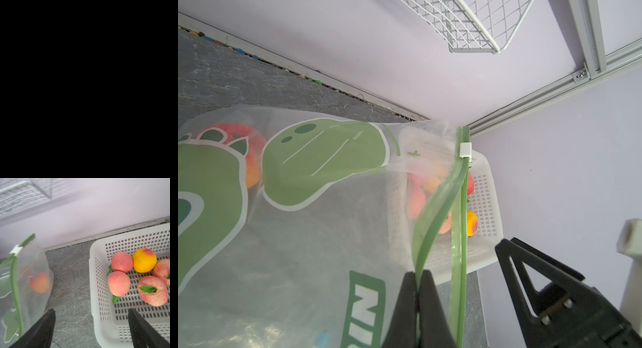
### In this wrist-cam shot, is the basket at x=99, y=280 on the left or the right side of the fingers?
right

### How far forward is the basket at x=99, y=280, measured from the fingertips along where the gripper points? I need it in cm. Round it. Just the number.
17

